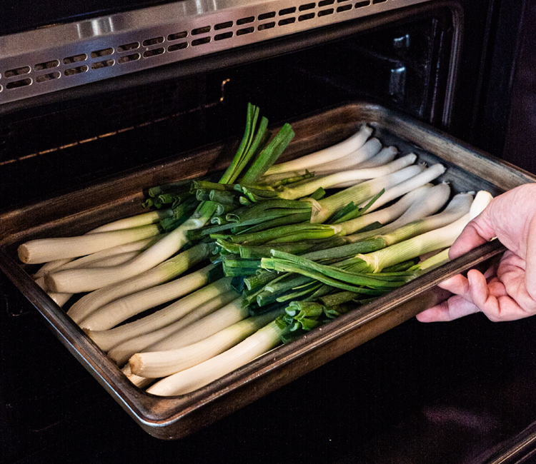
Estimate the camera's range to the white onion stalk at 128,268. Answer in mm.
roughly 961 mm
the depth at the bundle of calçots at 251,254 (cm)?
roughly 90.8 cm
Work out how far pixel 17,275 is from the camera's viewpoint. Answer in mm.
roughly 887 mm
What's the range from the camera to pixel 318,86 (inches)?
roughly 47.5 in
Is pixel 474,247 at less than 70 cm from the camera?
no
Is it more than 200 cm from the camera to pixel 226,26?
no
